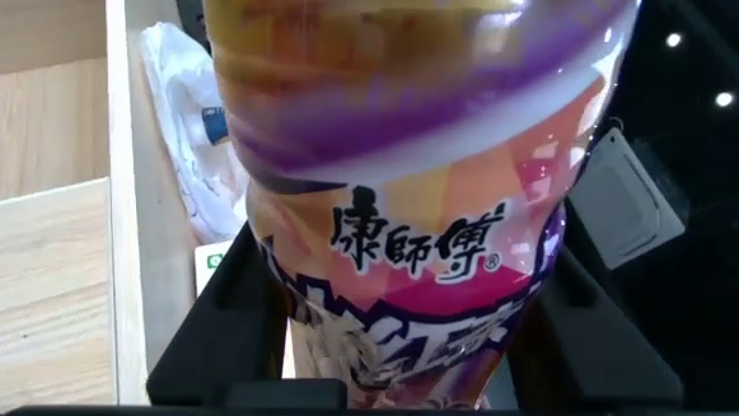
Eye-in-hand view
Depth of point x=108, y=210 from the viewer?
11.5 inches
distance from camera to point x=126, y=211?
11.5 inches
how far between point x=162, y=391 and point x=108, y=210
10.8 inches
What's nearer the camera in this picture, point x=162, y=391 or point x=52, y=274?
point x=162, y=391
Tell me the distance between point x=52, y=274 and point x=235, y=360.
10.7 inches
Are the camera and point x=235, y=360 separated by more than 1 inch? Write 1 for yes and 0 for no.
1
